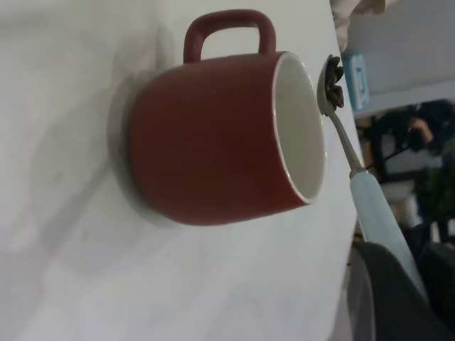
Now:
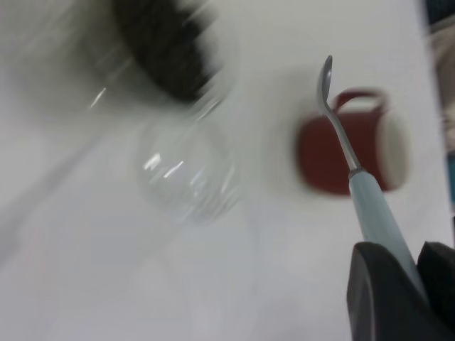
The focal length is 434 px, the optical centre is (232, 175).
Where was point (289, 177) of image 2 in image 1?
[114, 223]
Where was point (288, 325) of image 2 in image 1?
out of view
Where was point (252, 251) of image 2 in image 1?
out of view
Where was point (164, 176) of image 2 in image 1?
out of view
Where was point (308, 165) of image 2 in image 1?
[147, 190]
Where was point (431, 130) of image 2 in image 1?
[321, 45]
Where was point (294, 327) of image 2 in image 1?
out of view
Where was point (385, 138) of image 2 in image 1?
[273, 127]
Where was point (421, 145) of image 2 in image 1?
[314, 70]
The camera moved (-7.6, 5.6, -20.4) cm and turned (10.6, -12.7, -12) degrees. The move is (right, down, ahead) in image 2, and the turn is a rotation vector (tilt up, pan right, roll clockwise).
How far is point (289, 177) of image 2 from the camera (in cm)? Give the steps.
Match in image 1: (114, 223)
Lens distortion: small
Without the rotation = (114, 223) rotated by (-10.6, 12.7, 12) degrees = (195, 287)
Shift in y = 287 - 177 = 110 px
Pixels from centre = 287 - 175 = 112 px
Depth = (focal length × move down - pixels from centre × move ahead) / shift = (434 × 5.6 - 112 × (-20.4)) / 110 = (2430.4 - (-2284.8)) / 110 = 4715.2 / 110 = 42.9 cm
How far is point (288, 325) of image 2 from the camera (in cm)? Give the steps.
Match in image 1: out of view, so can't triangulate
Estimated depth ≈ 41.9 cm
